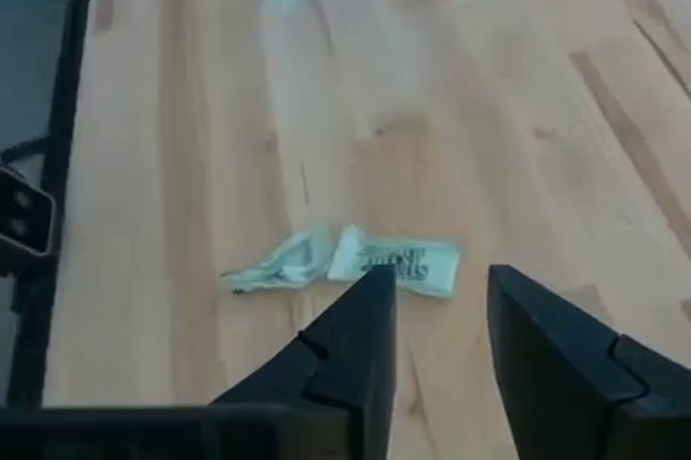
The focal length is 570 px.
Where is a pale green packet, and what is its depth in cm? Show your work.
Position in the image: (425, 261)
Edges: (334, 251), (456, 271)
Apparent size = √((456 − 334)² + (271 − 251)²) = 124 px
Real size ≈ 6.1 cm
Depth = focal length × real size / apparent size = 570 × 6.1 / 124 = 28.0 cm
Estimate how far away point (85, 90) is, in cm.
39.8
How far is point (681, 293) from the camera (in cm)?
24.3
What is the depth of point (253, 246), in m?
0.300
